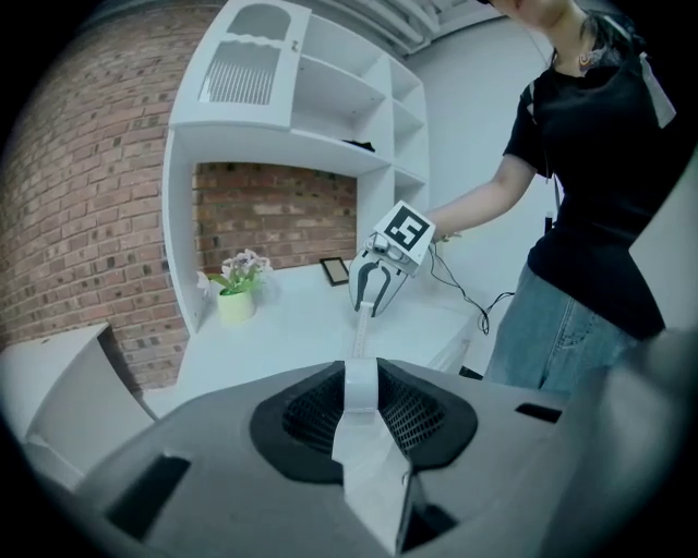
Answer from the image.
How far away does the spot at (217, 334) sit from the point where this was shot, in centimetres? 33.1 centimeters
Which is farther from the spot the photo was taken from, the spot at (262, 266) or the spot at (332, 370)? the spot at (262, 266)
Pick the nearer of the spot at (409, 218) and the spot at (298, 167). the spot at (409, 218)
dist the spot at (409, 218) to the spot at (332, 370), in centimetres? 22.3 centimeters
